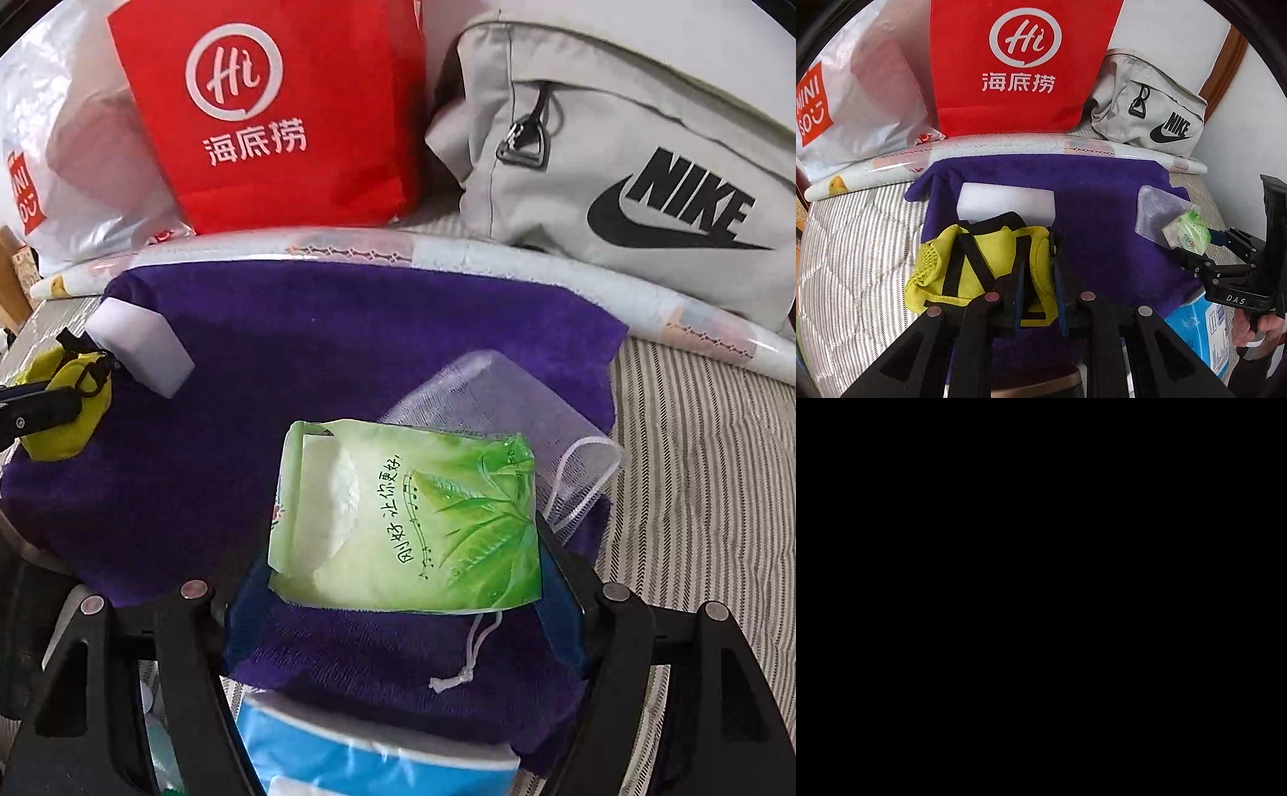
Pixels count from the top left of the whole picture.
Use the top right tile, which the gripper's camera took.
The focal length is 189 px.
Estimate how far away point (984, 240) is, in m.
0.127
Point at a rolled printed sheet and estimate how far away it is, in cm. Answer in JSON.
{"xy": [1011, 147], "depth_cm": 20.8}
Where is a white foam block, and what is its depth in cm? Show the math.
Pixel: (1008, 204)
Endpoints: (957, 202), (1055, 206)
Span in pixels = √((1055 − 957)² + (206 − 202)²) = 98 px
True span ≈ 8.1 cm
Depth = focal length × true span / span in pixels = 189 × 8.1 / 98 = 15.6 cm
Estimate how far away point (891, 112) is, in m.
0.149
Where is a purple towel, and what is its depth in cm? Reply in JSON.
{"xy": [1103, 196], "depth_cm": 24.4}
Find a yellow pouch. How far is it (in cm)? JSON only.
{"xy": [986, 263], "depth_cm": 11.6}
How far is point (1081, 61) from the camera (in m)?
0.186
